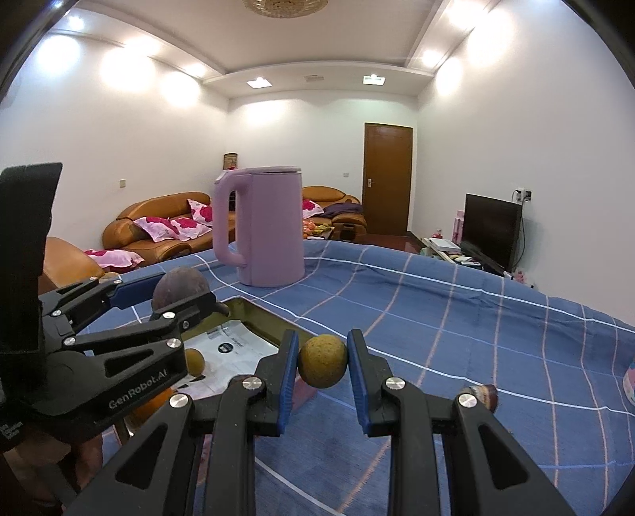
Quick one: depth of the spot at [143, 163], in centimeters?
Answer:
217.3 cm
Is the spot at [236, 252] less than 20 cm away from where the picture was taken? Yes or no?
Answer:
No
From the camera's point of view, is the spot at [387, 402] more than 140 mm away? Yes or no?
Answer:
No
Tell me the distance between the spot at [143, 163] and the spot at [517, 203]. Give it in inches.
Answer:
146.9 in
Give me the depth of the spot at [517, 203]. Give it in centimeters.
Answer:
120.9 cm
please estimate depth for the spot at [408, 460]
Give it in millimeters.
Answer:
44 mm
